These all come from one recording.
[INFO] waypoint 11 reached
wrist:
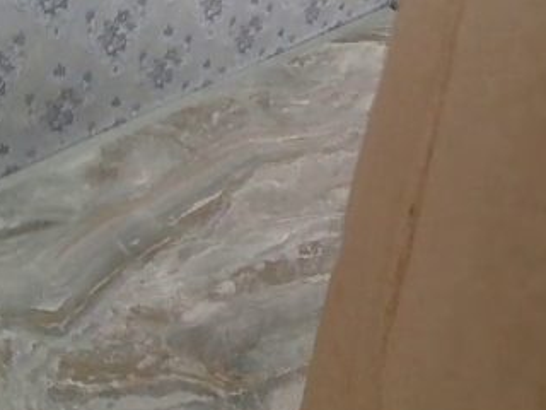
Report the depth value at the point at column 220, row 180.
The depth is 67.3 centimetres.
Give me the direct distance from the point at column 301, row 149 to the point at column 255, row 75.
approx 11.7 centimetres
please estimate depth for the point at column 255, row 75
Estimated at 78.2 centimetres.
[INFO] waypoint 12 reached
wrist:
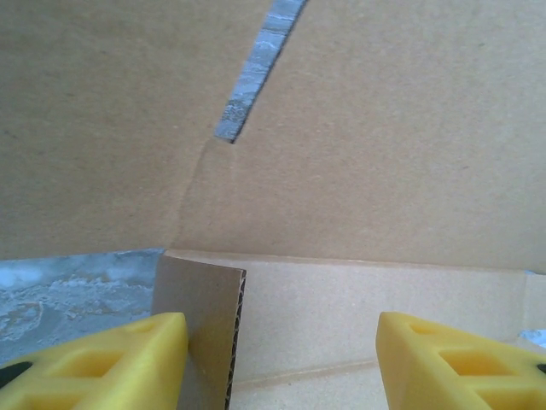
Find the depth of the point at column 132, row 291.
The camera is 20.1 centimetres from the point at column 132, row 291.
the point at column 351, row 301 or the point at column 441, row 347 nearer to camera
The point at column 441, row 347 sits closer.
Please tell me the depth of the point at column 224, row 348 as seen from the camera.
Roughly 8.2 centimetres.
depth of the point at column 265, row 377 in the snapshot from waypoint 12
The point at column 265, row 377 in the snapshot from waypoint 12 sits about 13.5 centimetres away.
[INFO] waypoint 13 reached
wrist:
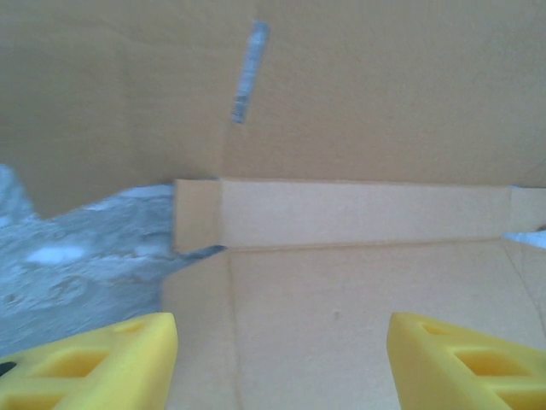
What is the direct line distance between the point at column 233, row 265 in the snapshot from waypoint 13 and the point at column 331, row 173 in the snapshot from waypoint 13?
Close to 10.3 centimetres.
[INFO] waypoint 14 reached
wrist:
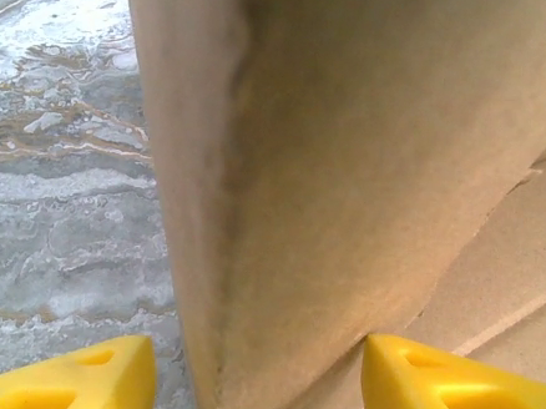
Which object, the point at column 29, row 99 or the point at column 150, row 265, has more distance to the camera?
My answer is the point at column 29, row 99.
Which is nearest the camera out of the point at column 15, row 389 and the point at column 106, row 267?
That would be the point at column 15, row 389.
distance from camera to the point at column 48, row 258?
17.2 centimetres or so.
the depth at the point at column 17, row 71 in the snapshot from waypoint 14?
The point at column 17, row 71 in the snapshot from waypoint 14 sits about 21.7 centimetres away.
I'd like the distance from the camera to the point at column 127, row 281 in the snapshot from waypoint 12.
Maybe 20.3 centimetres.
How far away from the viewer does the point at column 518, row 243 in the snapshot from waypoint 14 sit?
It's 20.4 centimetres away.
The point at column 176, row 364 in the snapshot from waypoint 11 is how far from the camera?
It's about 54.3 centimetres away.
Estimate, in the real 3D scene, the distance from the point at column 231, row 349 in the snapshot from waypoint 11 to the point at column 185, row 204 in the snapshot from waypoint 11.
About 15.4 centimetres.
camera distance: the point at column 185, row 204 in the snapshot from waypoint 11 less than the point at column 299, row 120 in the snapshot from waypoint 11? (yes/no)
yes
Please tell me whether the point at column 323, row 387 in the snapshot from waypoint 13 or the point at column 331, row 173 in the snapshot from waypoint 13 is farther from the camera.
The point at column 331, row 173 in the snapshot from waypoint 13 is more distant.
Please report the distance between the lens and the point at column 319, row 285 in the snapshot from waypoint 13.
Maybe 26.0 centimetres.
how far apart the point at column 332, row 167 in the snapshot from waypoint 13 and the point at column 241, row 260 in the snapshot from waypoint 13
About 9.8 centimetres, straight-line.
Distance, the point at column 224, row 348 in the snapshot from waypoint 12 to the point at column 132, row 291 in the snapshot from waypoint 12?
Straight line: 14.1 centimetres.
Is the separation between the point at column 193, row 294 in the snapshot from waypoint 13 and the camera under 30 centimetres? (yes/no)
yes
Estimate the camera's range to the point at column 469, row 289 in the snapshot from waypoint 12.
Roughly 22.8 centimetres from the viewpoint.
